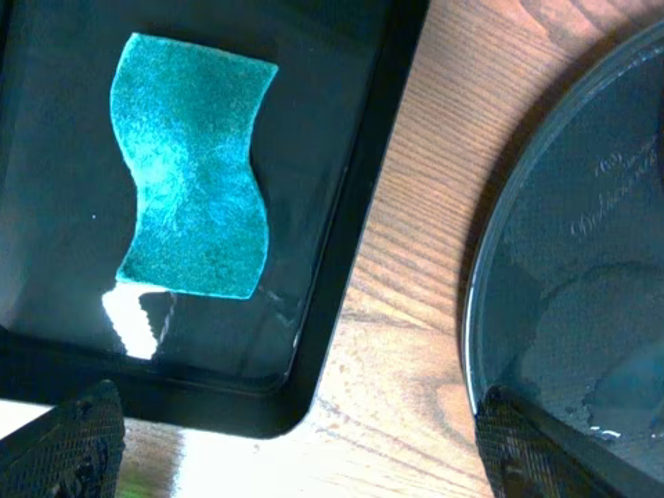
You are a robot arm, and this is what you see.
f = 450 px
Which border of the frame, right or left, lies nearest the rectangular black tray @ (25, 208)?
Left.

The rectangular black tray @ (25, 208) lands on which side, left or right, if the image is flipped top-to-bottom?
Left.

